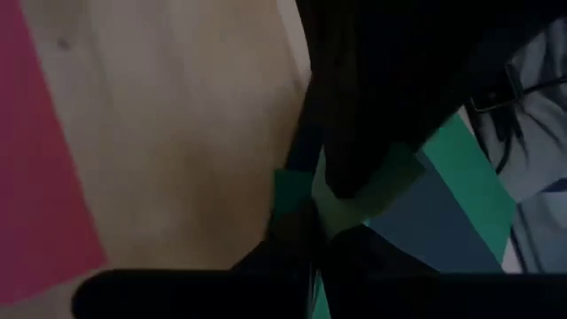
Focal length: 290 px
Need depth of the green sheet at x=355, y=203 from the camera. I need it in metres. ~0.09 m
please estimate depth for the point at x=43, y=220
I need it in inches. ~5 in
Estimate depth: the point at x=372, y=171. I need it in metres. ~0.08 m
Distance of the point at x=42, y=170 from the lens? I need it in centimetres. ~13 cm
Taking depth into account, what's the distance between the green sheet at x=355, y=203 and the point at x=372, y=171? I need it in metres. ~0.01 m
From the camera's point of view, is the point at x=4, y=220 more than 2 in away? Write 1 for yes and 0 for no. 1
